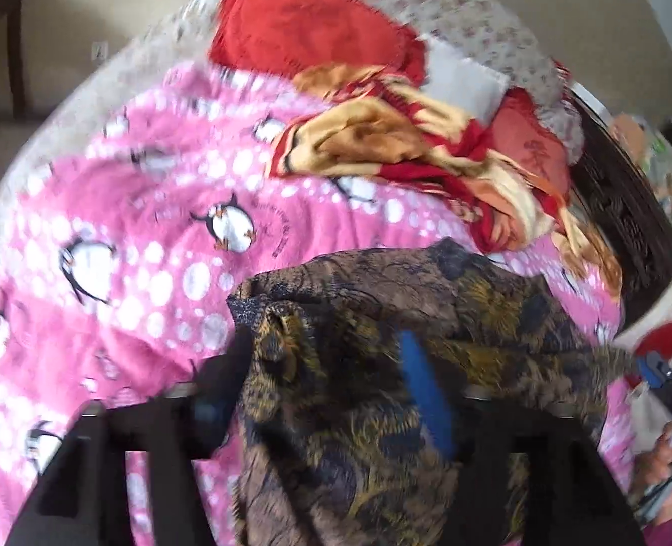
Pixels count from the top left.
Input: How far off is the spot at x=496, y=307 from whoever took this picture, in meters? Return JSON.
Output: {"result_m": 0.26}
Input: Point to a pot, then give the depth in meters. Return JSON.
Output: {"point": null, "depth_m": null}
